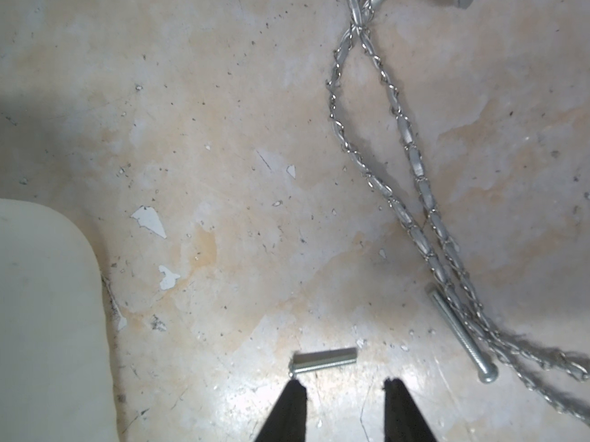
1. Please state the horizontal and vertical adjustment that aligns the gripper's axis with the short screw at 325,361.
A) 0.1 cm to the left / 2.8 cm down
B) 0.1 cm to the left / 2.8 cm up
A
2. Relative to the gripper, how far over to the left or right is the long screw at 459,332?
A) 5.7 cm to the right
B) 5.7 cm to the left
A
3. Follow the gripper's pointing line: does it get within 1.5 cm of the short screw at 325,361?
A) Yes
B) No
B
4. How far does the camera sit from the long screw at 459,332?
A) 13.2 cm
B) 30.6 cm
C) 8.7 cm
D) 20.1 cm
A
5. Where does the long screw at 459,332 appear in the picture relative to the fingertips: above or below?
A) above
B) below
A
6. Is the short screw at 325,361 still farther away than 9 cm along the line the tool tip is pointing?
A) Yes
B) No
B
